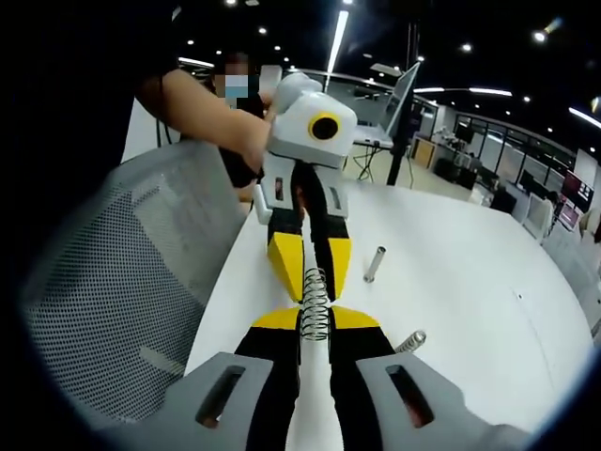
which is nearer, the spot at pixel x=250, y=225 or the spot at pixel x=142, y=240 the spot at pixel x=142, y=240
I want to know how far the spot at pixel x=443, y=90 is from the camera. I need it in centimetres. 383.7 centimetres
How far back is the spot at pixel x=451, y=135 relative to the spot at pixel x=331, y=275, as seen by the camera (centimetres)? 392.9 centimetres
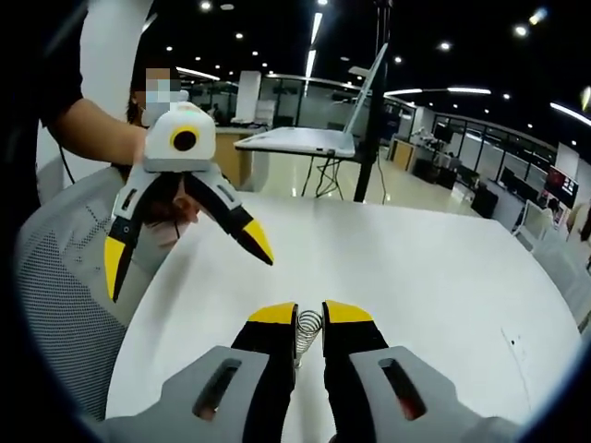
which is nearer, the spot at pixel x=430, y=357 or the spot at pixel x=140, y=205 the spot at pixel x=140, y=205
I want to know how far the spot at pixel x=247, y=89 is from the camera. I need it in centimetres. 457.4 centimetres
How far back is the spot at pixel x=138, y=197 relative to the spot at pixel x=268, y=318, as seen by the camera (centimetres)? 3.4 centimetres
